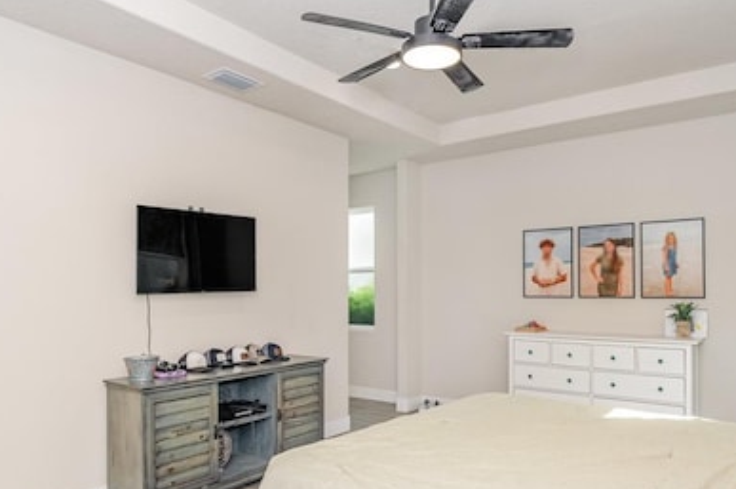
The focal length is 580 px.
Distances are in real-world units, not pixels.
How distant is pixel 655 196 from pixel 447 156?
6.82 feet

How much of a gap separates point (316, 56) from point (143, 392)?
8.20 feet

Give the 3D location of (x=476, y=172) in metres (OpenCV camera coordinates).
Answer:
(1.15, -0.76, 6.22)

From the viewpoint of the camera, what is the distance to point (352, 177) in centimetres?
731

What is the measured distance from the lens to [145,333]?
381 centimetres

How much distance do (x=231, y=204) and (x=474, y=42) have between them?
7.54 feet

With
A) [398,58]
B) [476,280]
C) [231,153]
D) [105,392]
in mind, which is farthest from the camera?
[476,280]

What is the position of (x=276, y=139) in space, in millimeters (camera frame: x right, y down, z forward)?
(-748, -849, 4829)

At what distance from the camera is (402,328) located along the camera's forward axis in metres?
6.39

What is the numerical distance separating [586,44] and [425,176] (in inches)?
111

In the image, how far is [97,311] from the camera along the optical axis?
356 centimetres

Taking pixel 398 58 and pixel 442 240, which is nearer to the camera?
pixel 398 58

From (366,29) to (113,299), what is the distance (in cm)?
228

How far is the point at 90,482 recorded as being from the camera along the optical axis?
3.43 metres

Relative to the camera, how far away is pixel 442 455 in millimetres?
2161

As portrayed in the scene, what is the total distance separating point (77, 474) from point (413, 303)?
3.86 meters

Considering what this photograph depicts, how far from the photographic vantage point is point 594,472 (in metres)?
1.95

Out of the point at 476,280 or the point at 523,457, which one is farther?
the point at 476,280

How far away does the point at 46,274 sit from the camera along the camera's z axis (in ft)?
10.9

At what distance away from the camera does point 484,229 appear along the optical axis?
6.12 m

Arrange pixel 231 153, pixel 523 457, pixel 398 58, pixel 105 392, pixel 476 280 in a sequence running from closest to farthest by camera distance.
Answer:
1. pixel 523 457
2. pixel 398 58
3. pixel 105 392
4. pixel 231 153
5. pixel 476 280

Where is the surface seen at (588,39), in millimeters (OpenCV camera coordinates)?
(1436, -1328, 3863)
